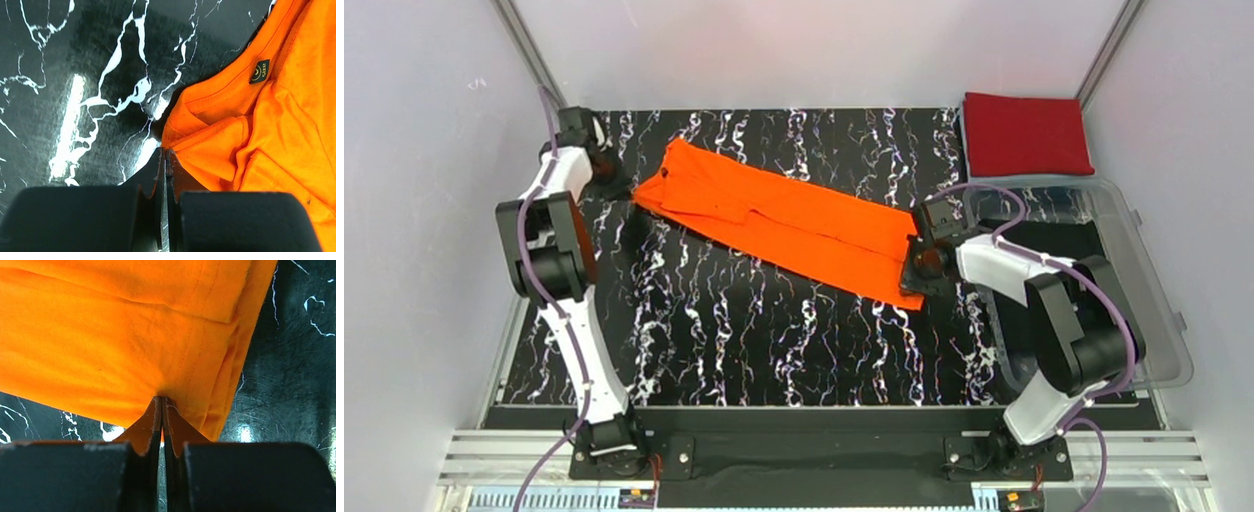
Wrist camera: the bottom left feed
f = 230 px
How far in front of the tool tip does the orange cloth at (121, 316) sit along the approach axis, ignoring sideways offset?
about 0.026 m
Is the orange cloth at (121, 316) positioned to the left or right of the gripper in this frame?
left
